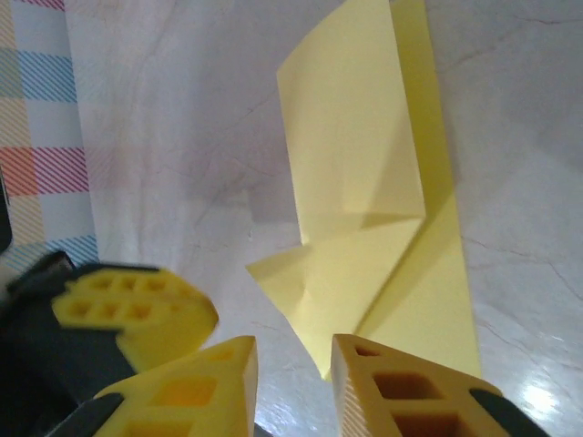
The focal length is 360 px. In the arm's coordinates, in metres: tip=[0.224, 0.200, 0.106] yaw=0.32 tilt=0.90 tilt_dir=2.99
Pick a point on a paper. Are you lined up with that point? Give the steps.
Paper: at (375, 272)
Going straight down, the gripper lands at: (455, 284)
Gap right in the picture: about -0.042 m
Gap up in the picture: about -0.002 m
Picture right, in the arm's axes = (cos(yaw), sin(yaw)) = (cos(0.32), sin(0.32)) = (0.949, 0.315)
Picture up, in the arm's axes = (-sin(yaw), cos(yaw)) = (-0.315, 0.949)
Move = gap right * picture right + gap up * picture up = -0.042 * (0.949, 0.315) + (-0.002) * (-0.315, 0.949) = (-0.039, -0.015) m
Target = tip + move = (0.224, 0.200) + (-0.039, -0.015) = (0.185, 0.185) m
Length of the move = sqrt((-0.039)^2 + (-0.015)^2) = 0.042 m
Lined up (within 0.02 m)? 0.042 >= 0.02, so no
